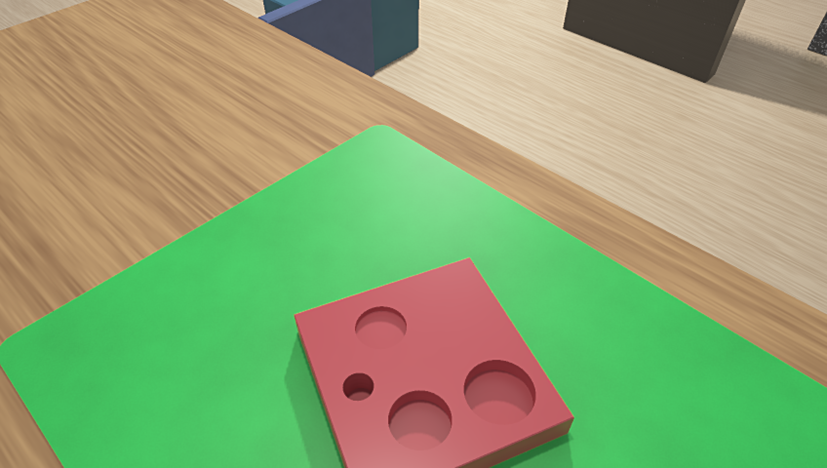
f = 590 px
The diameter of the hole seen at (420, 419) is 29 millimeters.
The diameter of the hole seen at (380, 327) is 27 millimeters.
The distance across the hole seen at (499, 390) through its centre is 34 millimeters.
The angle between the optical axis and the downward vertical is 44 degrees.
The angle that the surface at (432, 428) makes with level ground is 0 degrees.
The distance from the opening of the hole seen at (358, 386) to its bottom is 15 millimeters.
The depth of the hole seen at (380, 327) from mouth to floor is 4 millimeters.
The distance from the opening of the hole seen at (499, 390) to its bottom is 9 millimeters.
